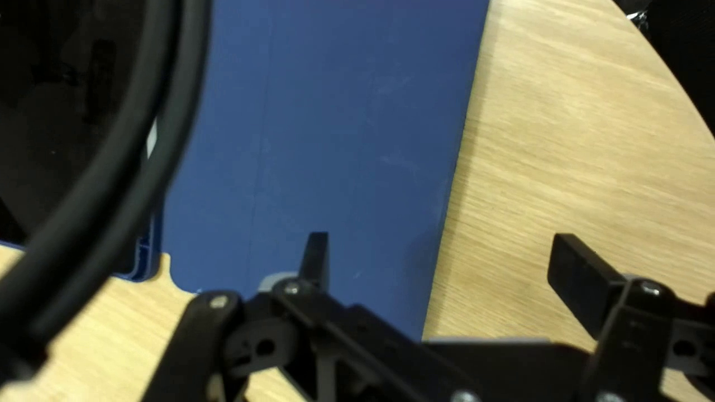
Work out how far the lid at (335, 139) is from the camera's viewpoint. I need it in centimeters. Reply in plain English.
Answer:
Along the camera's viewing axis, the lid at (335, 139) is 25.9 cm out.
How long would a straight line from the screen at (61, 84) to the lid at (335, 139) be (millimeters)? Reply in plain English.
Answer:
The distance from the screen at (61, 84) to the lid at (335, 139) is 212 mm.
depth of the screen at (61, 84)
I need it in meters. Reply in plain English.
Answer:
In camera coordinates, the screen at (61, 84) has a depth of 0.300 m.
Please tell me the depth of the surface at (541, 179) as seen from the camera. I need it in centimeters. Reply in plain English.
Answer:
In this image, the depth of the surface at (541, 179) is roughly 24.0 cm.
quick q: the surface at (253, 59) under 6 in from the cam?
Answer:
no
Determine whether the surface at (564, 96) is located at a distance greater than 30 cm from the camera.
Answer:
no
